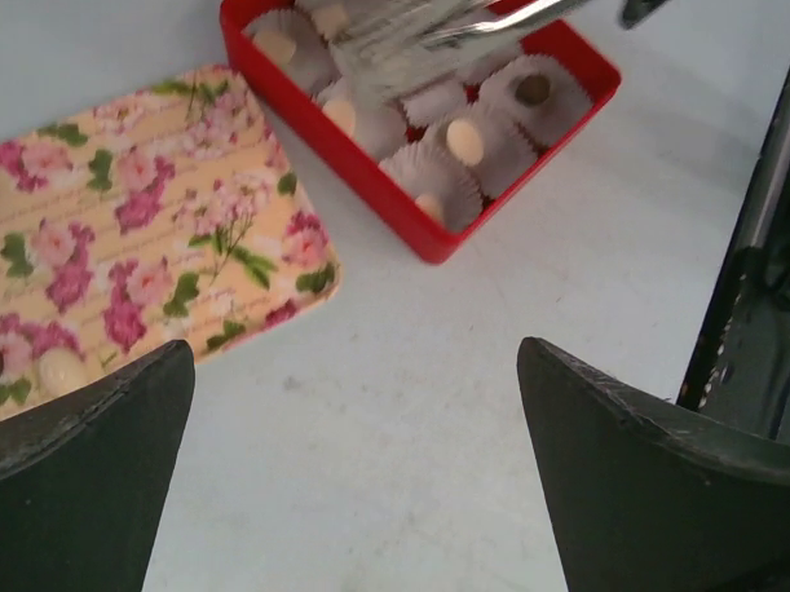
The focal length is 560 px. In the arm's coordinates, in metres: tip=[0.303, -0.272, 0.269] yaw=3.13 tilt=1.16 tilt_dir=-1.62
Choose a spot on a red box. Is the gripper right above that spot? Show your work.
Red box: pixel (338, 146)
Spot straight below the gripper: (330, 405)
Gap right in the image ≈ 0.003 m
Gap up in the image ≈ 0.181 m
Image right, in the arm's axes = (cos(yaw), sin(yaw)) = (cos(3.13), sin(3.13)) = (-1.000, 0.012)
Image up, in the arm's axes = (-sin(yaw), cos(yaw)) = (-0.012, -1.000)
Move = gap right · image right + gap up · image up = 0.003 · (-1.000, 0.012) + 0.181 · (-0.012, -1.000) = (-0.005, -0.181) m
New position = tip + move = (0.303, -0.272) + (-0.005, -0.181) = (0.298, -0.453) m
Length of the move = √((-0.005)² + (-0.181)²) = 0.181 m
Lined up (within 0.02 m)? 0.181 ≥ 0.02, so no
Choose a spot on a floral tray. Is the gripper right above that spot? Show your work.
Floral tray: pixel (140, 239)
Spot straight below the gripper: (330, 405)
Gap right in the image ≈ -0.142 m
Gap up in the image ≈ 0.119 m
Image right, in the arm's axes = (cos(yaw), sin(yaw)) = (cos(3.13), sin(3.13)) = (-1.000, 0.012)
Image up, in the arm's axes = (-sin(yaw), cos(yaw)) = (-0.012, -1.000)
Move = gap right · image right + gap up · image up = -0.142 · (-1.000, 0.012) + 0.119 · (-0.012, -1.000) = (0.141, -0.121) m
New position = tip + move = (0.303, -0.272) + (0.141, -0.121) = (0.444, -0.393) m
Length of the move = √(0.141² + (-0.121)²) = 0.186 m
Lined up (within 0.02 m)? 0.186 ≥ 0.02, so no
